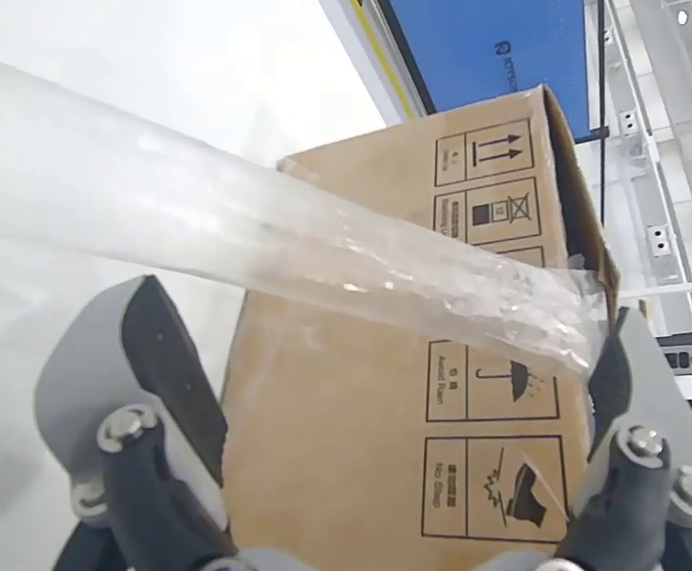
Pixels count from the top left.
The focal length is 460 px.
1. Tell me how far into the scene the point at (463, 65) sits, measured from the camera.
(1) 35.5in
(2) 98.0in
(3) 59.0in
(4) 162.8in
2
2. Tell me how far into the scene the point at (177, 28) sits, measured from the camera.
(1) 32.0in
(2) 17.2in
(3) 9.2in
3
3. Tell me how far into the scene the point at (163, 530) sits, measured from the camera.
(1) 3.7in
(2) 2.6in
2
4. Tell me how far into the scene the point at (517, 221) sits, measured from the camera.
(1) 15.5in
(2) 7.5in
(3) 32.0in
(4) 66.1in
2
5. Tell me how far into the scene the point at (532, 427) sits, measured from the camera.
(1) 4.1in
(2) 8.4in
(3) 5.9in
3
